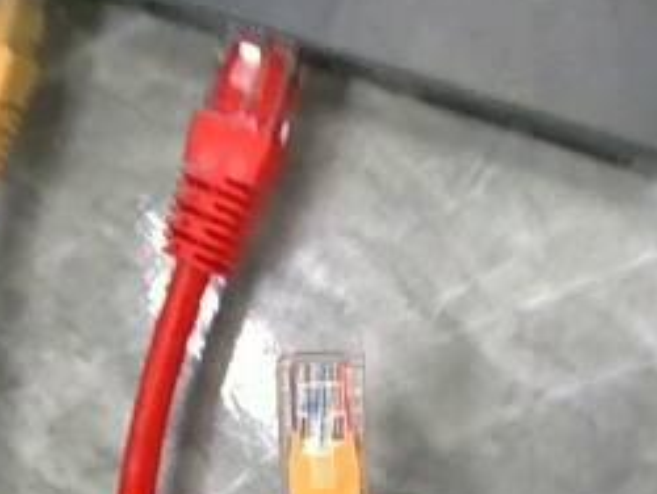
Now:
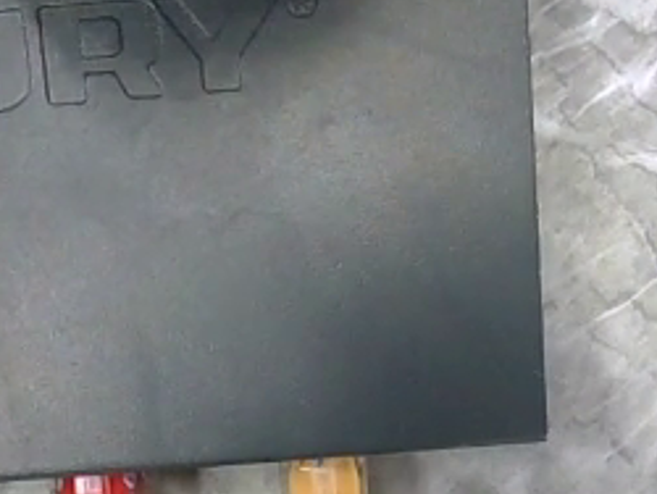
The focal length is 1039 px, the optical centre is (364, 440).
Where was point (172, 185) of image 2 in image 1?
out of view
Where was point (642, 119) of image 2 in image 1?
out of view
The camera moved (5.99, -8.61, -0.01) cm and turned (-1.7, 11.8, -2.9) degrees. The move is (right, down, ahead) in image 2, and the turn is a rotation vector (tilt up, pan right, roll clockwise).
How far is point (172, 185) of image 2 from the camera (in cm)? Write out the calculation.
Match in image 1: out of view, so can't triangulate
Depth by eye: about 12.3 cm
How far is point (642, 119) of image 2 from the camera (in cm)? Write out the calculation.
Match in image 1: out of view, so can't triangulate
Depth by eye: about 14.5 cm
